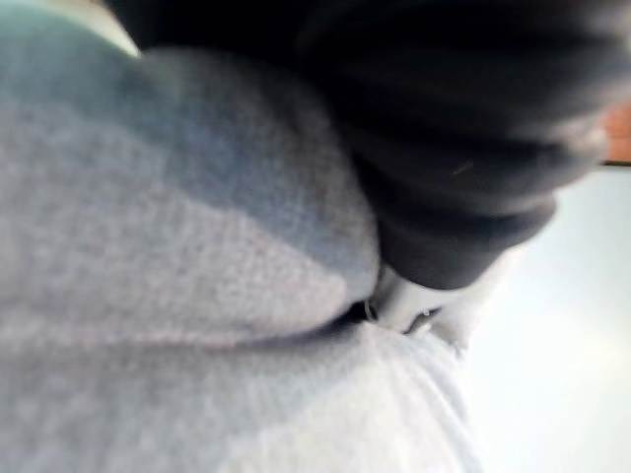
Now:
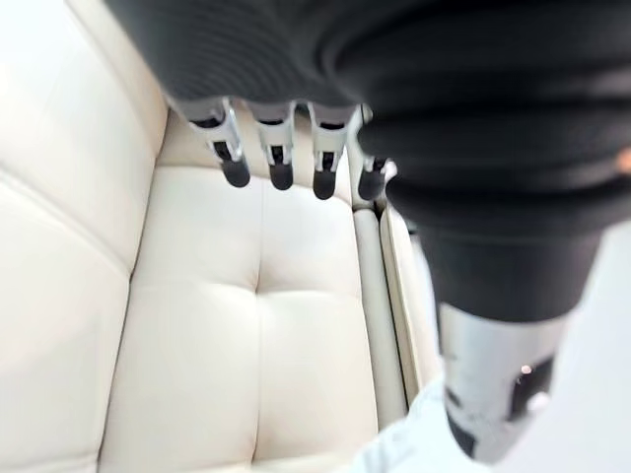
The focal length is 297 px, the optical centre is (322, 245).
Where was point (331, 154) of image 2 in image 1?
moved
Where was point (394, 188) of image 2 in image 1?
on the gripper
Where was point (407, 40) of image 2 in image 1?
on the gripper
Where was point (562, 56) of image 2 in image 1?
on the gripper
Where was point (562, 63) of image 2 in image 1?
on the gripper
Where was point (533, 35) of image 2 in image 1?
on the gripper
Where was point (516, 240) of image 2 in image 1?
on the gripper
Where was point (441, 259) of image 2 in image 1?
on the gripper
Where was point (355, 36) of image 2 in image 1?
on the gripper
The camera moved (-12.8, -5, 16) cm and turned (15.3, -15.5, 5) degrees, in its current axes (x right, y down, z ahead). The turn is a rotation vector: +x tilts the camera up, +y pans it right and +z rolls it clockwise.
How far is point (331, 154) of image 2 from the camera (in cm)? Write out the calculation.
In image 1: it moved, so can't triangulate
Estimated depth ~ 18.6 cm
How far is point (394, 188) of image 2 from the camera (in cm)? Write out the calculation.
In image 1: it moves with the camera, so can't triangulate
Estimated depth ~ 6.7 cm
